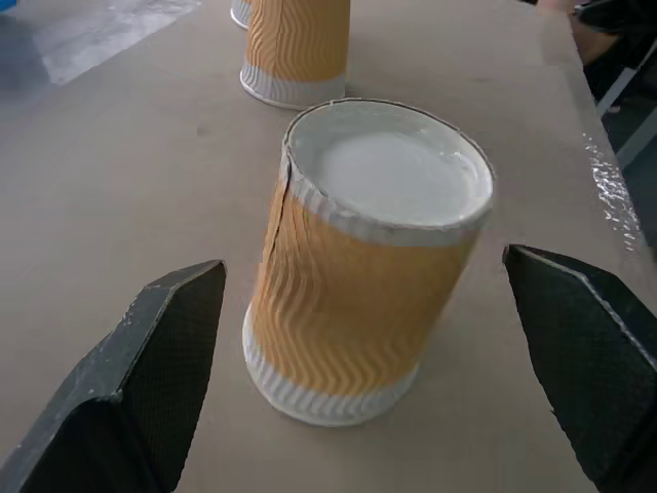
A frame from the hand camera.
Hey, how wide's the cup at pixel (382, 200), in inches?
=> 2.1
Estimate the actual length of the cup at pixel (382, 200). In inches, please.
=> 4.0
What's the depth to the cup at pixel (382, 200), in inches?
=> 3.7
